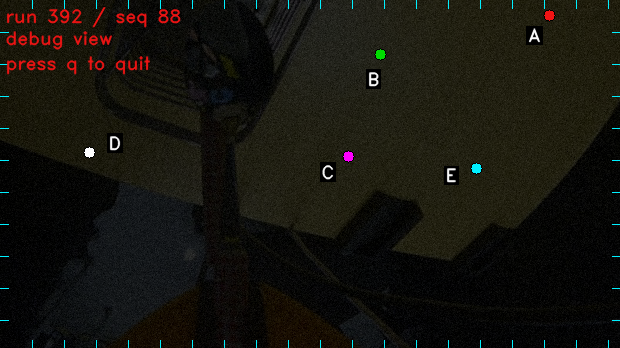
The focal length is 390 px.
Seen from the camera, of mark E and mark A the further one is mark E.
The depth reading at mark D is 0.281 m.
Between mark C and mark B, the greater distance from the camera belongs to mark C.
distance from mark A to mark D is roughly 0.403 m
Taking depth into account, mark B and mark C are 0.098 m apart.
